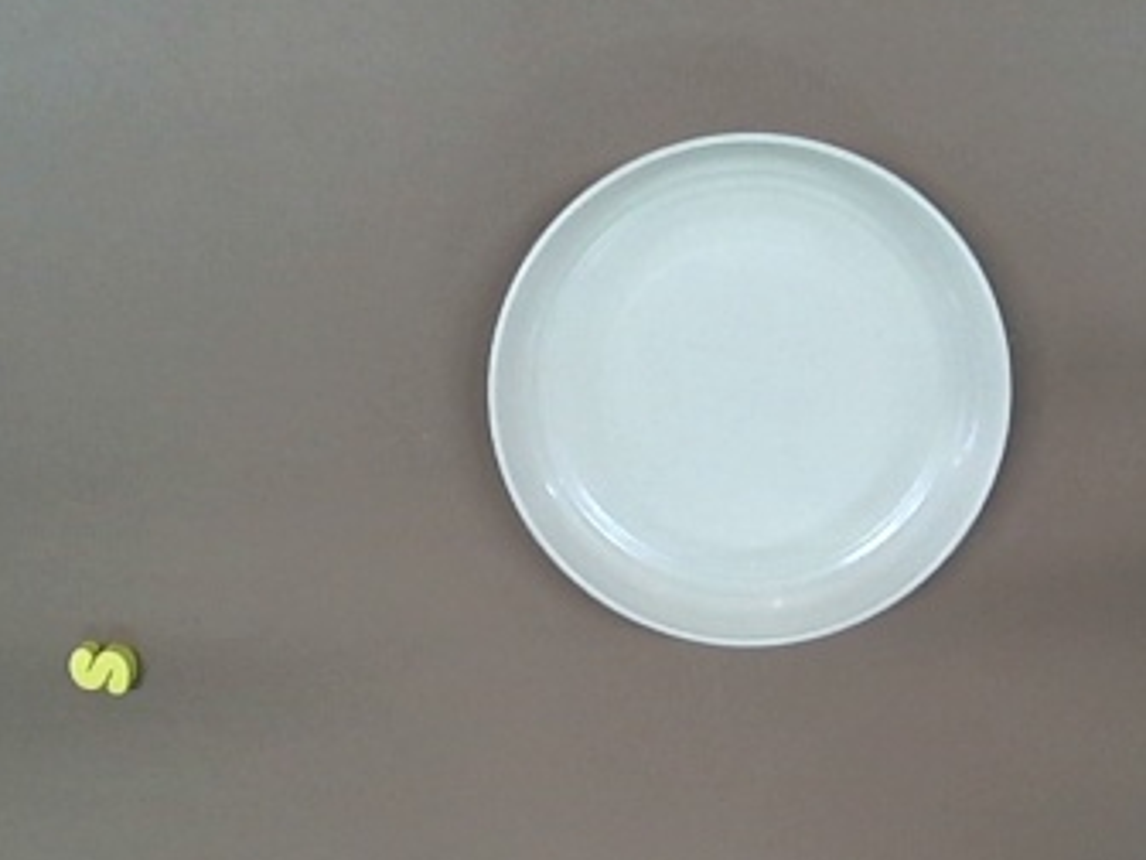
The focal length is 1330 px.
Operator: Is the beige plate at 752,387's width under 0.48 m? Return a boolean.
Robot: true
